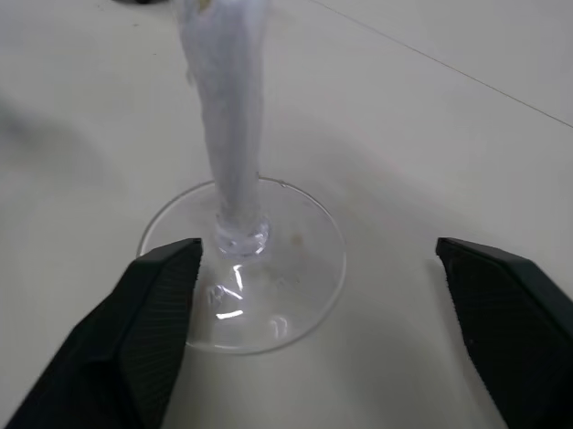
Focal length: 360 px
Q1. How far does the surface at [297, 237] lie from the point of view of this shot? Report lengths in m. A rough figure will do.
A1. 0.13

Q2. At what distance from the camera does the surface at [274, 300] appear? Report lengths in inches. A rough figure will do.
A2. 4

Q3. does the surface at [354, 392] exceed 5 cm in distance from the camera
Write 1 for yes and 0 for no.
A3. 1

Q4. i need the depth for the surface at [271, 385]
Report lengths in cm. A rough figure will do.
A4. 10

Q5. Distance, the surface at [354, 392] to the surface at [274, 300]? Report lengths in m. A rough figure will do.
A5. 0.03

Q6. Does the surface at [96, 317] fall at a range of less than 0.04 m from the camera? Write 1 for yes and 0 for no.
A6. 0

